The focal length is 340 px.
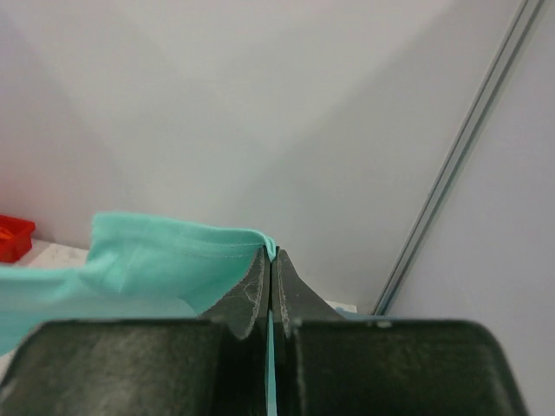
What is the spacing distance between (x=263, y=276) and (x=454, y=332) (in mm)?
79

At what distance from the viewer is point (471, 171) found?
634 millimetres

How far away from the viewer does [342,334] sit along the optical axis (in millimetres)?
33

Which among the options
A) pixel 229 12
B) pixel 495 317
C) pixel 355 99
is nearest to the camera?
pixel 495 317

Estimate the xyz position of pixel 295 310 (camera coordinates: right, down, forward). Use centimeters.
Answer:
(0.5, 2.4, 8.1)

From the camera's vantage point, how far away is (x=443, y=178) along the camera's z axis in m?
0.700

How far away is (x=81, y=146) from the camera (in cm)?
77.3

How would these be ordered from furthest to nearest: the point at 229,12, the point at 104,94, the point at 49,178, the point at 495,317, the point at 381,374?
1. the point at 49,178
2. the point at 104,94
3. the point at 229,12
4. the point at 495,317
5. the point at 381,374

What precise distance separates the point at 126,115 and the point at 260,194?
0.337m

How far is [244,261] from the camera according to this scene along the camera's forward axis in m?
0.162

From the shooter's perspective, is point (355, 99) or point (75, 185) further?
point (75, 185)

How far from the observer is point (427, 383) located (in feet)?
0.098

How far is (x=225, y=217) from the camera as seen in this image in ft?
2.728

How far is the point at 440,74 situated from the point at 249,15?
0.365 metres

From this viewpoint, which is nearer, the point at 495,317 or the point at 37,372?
the point at 37,372

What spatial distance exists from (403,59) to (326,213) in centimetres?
35.5

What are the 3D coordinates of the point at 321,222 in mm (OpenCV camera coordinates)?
(108, 32, 808)

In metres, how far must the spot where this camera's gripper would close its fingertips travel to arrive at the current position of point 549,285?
0.446

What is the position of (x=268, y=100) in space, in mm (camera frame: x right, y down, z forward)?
(-15, -217, 675)

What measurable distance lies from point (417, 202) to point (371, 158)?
152 millimetres

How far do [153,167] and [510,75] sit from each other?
72.6 cm

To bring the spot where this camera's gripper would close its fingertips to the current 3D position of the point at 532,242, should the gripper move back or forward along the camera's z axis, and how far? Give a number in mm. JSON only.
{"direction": "forward", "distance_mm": 309}

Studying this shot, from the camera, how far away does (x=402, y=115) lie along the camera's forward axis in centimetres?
66.2

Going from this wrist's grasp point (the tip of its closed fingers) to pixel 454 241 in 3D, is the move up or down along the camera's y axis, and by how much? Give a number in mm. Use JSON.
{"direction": "down", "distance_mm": 42}

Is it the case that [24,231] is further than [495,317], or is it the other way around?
[24,231]

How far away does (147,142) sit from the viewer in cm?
75.0

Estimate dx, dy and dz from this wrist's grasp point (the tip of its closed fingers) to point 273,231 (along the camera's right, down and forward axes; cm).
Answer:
(-0.4, 3.6, 68.7)
